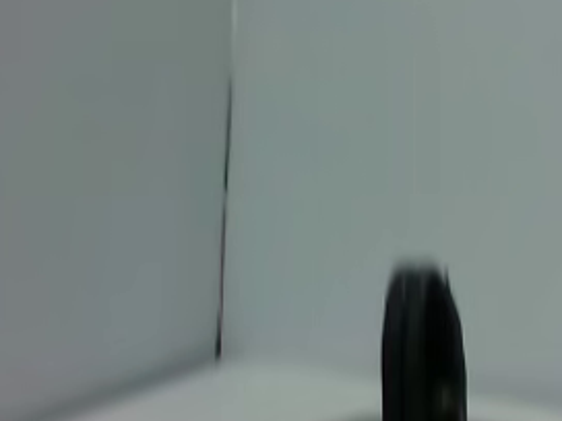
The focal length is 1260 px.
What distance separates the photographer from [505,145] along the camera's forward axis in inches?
35.72

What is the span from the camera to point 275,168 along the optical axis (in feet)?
3.222

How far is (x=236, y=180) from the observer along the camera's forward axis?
996 millimetres

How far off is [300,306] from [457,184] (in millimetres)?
160

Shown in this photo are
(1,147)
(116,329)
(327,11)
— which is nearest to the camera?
(1,147)

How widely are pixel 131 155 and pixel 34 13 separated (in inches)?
5.82

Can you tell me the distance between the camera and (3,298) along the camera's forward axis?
0.742 m

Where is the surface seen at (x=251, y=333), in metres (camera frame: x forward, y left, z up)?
(1.007, 0.024, -0.098)

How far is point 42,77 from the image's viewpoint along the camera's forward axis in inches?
29.79

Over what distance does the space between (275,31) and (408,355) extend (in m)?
0.574

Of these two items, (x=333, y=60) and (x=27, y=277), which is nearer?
(x=27, y=277)

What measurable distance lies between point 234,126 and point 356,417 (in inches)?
10.50

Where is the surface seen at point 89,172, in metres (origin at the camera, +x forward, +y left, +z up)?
(0.814, 0.124, 0.025)

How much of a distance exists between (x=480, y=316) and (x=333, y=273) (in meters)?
0.117

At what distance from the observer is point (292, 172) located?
977 millimetres

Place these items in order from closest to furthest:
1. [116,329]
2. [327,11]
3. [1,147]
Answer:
[1,147], [116,329], [327,11]

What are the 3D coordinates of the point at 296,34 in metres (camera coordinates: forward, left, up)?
(0.965, -0.012, 0.136)

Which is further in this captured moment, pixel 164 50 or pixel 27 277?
pixel 164 50

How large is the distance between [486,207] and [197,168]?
0.707 feet

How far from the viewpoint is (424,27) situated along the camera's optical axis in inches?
36.37

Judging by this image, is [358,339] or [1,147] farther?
[358,339]

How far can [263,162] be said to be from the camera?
98.6 centimetres

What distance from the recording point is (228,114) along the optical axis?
0.988 m
